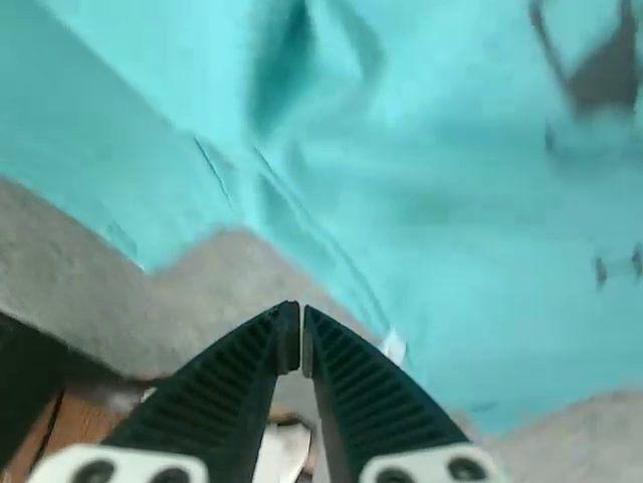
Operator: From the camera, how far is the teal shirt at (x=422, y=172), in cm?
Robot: 16.4 centimeters
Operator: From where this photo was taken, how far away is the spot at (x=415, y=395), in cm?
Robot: 9.4 centimeters
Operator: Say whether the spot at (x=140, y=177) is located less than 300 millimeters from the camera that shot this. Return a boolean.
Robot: true
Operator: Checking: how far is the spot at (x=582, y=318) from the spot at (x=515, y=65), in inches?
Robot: 4.7 inches
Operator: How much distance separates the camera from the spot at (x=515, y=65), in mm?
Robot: 140 millimeters
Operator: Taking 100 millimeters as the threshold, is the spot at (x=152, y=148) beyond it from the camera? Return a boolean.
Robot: true
